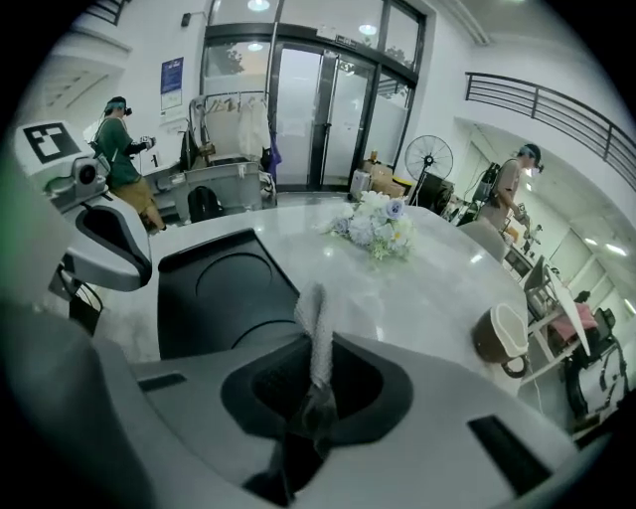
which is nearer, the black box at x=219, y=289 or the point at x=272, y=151 The black box at x=219, y=289
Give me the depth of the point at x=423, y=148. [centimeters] 173.8cm
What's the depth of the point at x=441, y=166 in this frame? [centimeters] 184.6cm
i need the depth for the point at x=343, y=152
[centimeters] 227.3cm
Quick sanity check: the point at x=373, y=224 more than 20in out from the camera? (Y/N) N
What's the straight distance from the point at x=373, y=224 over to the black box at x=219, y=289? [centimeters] 27.9cm
